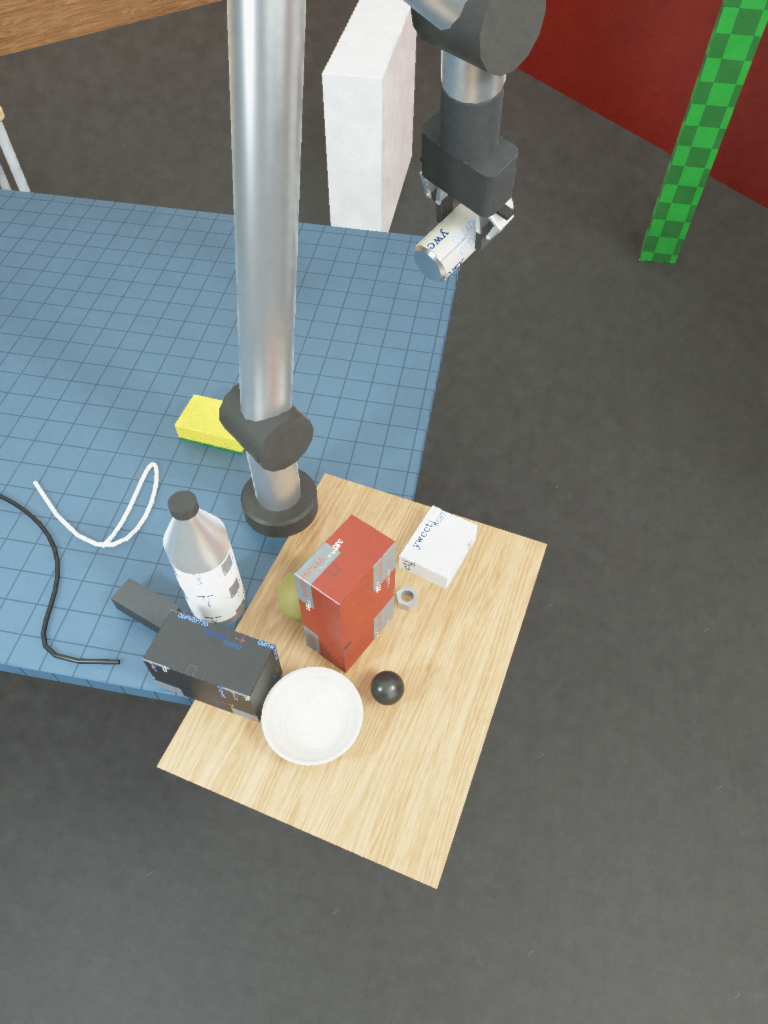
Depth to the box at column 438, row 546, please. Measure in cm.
95.6 cm.
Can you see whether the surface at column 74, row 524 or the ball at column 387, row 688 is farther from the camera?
The surface at column 74, row 524.
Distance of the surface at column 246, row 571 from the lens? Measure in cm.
96.6 cm.
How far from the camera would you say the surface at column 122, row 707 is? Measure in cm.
147.7 cm.
